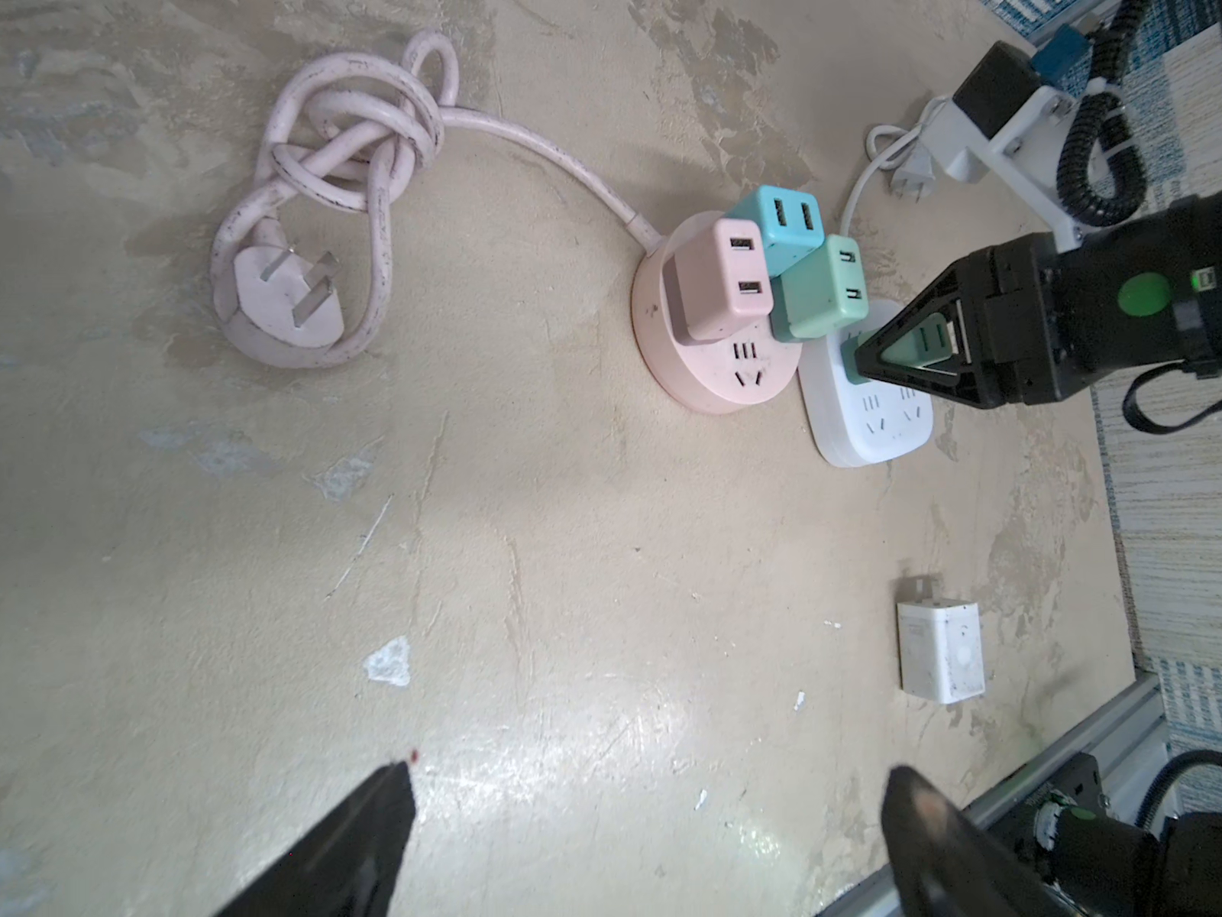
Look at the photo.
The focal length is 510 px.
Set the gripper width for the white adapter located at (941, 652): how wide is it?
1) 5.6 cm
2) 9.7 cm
1)

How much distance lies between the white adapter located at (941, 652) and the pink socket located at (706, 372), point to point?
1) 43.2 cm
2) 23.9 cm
2)

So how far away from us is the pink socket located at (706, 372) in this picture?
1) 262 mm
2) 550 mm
1)

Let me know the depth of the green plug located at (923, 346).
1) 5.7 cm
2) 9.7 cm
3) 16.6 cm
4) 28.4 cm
4)

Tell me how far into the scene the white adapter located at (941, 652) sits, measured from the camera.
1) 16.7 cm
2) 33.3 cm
2)

